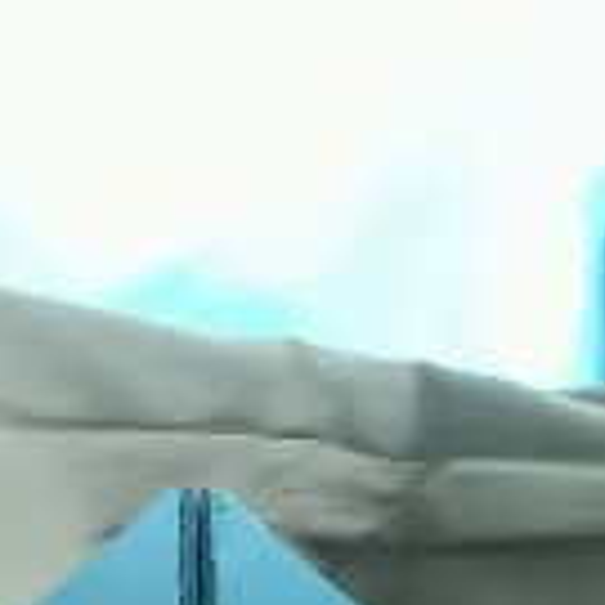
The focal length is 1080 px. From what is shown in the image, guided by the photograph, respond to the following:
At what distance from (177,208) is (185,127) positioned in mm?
29

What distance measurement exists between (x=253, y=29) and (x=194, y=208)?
0.235 feet

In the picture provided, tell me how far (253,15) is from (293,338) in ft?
0.421

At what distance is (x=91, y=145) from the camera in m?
0.363

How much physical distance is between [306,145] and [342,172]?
2.6cm

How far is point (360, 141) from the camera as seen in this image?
1.541 feet

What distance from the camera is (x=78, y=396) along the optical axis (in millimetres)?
374

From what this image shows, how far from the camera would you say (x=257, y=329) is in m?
0.436

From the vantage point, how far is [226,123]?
0.409m

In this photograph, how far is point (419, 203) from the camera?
50.8 centimetres

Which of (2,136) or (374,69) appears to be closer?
(2,136)

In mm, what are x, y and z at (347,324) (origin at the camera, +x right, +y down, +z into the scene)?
(20, 10, 479)

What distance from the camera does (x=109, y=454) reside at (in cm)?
37.9

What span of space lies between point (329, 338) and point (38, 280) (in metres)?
0.155

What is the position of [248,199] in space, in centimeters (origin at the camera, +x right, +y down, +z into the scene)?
(-2.1, -4.0, 42.3)

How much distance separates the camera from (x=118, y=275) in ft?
1.247

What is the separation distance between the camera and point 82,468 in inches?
14.66

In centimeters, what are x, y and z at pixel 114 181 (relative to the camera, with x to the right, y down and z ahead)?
(-6.5, -4.2, 37.3)

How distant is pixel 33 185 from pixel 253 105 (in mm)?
105

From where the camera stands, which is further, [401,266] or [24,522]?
[401,266]
